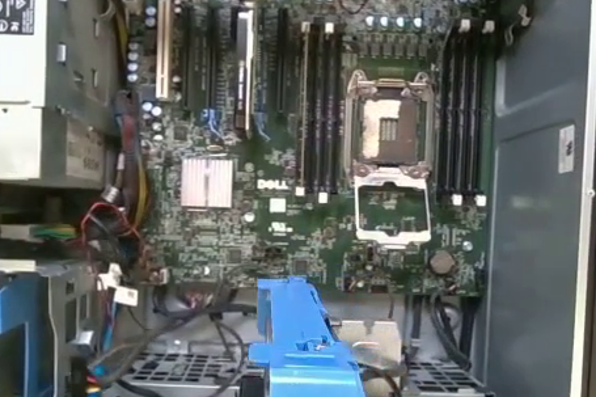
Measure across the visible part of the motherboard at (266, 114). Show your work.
Real size ≈ 30.5 cm
Opposite edges: (142, 112), (490, 118)
Apparent size = √((490 - 142)² + (118 - 112)²) = 348 px
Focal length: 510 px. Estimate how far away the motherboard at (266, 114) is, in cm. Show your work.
Depth = focal length × real size / apparent size = 510 × 30.5 / 348 = 44.7 cm
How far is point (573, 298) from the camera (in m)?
0.31
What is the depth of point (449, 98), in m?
0.45
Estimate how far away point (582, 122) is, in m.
0.31
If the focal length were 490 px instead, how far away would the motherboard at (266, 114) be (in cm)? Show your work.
Depth = focal length × real size / apparent size = 490 × 30.5 / 348 = 42.9 cm
